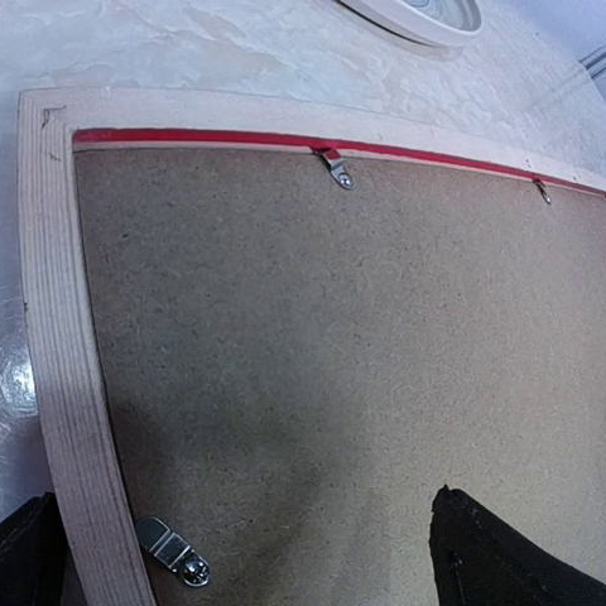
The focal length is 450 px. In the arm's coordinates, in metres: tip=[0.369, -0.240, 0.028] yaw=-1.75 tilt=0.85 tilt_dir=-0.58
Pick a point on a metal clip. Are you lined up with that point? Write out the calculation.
Metal clip: pixel (158, 539)
Going straight down, the gripper lands at: (227, 517)
Offset right in the picture ≈ -0.018 m
Offset up in the picture ≈ -0.004 m
Picture right, in the arm's axes = (cos(yaw), sin(yaw)) = (cos(-1.75), sin(-1.75)) = (-0.178, -0.984)
Picture up, in the arm's axes = (-sin(yaw), cos(yaw)) = (0.984, -0.178)
Move = offset right × picture right + offset up × picture up = -0.018 × (-0.178, -0.984) + (-0.004) × (0.984, -0.178) = (-0.001, 0.018) m
New position = tip + move = (0.369, -0.240) + (-0.001, 0.018) = (0.368, -0.222) m
Distance to move = √((-0.001)² + 0.018²) = 0.018 m
Lined up (within 0.02 m)? 0.018 < 0.02, so yes
